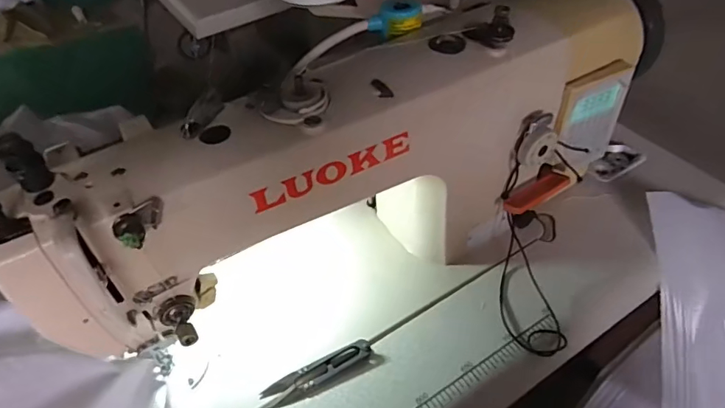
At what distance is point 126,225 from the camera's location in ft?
0.968

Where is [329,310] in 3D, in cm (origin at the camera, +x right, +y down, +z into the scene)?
(-3.3, 10.7, 49.5)

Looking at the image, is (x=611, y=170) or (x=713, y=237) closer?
(x=713, y=237)

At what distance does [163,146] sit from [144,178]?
0.030 m

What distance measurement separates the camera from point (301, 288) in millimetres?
512

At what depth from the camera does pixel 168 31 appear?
89.05 inches

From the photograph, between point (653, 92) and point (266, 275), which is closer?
point (266, 275)

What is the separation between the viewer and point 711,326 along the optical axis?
0.528 meters

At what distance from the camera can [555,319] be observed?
0.464 meters

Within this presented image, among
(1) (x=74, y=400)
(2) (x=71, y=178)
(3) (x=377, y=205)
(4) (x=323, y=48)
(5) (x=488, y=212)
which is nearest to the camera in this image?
(2) (x=71, y=178)

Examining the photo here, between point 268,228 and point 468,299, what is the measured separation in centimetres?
23.4

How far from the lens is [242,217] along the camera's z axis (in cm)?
34.3

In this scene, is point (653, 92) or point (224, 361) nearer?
point (224, 361)

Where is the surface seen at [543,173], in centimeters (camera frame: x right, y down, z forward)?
(19.2, -3.2, 51.8)

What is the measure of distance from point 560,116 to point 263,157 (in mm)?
291

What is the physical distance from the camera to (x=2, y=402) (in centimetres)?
36.7

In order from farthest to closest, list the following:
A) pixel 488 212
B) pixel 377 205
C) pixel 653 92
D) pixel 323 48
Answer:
pixel 653 92 > pixel 377 205 > pixel 488 212 > pixel 323 48

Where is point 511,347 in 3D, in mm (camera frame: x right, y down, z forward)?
(139, 134, 452)

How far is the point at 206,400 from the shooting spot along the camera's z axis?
0.422 m

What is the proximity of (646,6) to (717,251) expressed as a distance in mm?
271

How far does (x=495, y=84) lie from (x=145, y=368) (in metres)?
0.406

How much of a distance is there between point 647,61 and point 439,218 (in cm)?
27.4

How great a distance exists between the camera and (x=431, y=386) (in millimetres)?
430
